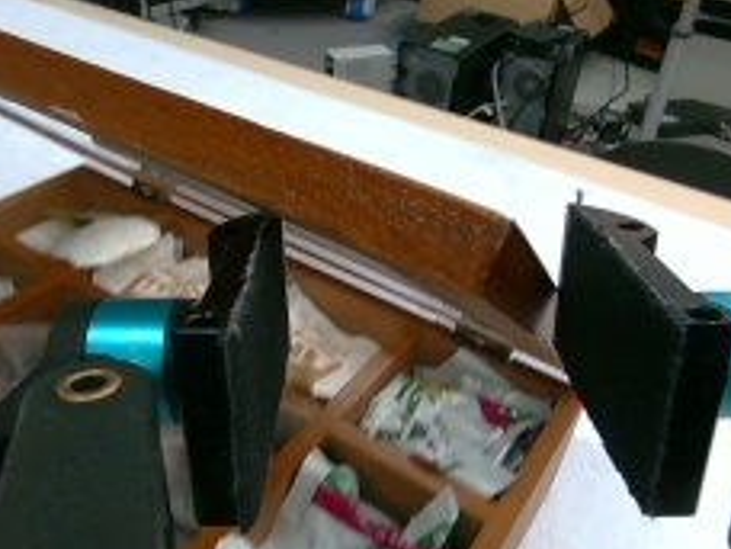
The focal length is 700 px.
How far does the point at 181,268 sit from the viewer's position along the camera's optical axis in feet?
0.93

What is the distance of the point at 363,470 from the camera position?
0.21 metres

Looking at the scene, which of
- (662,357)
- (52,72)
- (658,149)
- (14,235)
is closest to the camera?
(662,357)

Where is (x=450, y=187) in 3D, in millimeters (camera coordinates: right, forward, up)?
(56, 458, 56)

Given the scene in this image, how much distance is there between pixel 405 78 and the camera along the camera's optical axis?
1.75 metres

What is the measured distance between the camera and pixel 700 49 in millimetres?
1641

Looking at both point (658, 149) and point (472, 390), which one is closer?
point (472, 390)

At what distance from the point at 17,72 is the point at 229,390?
102mm

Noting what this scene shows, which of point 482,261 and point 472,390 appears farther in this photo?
point 472,390

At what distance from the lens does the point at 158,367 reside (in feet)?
0.27

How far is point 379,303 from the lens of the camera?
274 mm

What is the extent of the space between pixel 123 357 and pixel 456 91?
5.606 ft

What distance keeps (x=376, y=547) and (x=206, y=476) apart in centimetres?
12.2

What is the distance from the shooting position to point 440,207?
0.10 m

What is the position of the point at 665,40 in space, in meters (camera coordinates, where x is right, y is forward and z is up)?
(1.106, 2.588, 0.862)

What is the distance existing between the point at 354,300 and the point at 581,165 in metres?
0.32

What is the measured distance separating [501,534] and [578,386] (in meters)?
0.10

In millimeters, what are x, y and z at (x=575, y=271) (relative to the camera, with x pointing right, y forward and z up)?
(31, 104, 0)

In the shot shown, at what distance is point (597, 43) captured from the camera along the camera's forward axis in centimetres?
271.8

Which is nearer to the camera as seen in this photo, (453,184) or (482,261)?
(482,261)

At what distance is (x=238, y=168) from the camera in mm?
110

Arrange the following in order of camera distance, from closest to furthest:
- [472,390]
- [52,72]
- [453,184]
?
1. [52,72]
2. [472,390]
3. [453,184]

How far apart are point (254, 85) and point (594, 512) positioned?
433mm
